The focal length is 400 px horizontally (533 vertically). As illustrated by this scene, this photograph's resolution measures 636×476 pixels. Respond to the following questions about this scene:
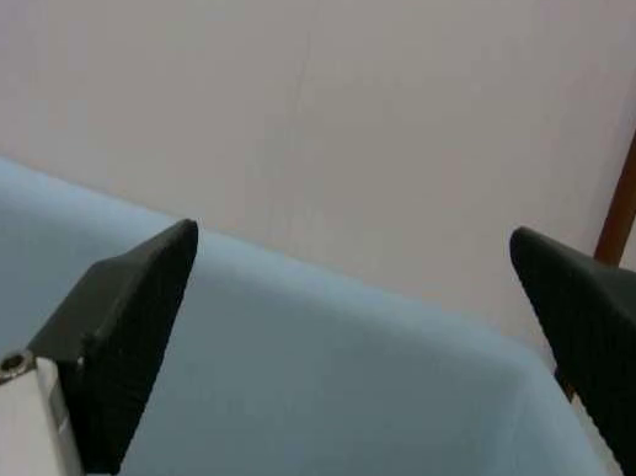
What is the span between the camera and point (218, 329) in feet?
2.263

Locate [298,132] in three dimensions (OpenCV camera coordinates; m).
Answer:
(-0.037, -0.149, 0.750)

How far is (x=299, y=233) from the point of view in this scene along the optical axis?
783mm

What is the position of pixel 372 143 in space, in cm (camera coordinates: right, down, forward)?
(10.5, -13.8, 77.6)

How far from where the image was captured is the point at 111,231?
638mm

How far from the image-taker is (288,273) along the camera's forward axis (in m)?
0.714

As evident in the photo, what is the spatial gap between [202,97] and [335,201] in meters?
0.283

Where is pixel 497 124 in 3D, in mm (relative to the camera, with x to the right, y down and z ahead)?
(362, -171, 800)

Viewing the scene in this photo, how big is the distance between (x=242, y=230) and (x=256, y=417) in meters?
0.261

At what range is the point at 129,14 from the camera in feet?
2.183

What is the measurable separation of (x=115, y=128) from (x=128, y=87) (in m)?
0.058

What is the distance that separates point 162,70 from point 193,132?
9.2 centimetres

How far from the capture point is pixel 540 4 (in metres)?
0.770

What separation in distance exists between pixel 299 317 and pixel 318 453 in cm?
21.2

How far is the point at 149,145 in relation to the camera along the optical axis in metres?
0.709

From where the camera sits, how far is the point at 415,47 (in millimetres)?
755

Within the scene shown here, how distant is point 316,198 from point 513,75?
1.421ft

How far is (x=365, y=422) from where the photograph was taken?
766mm
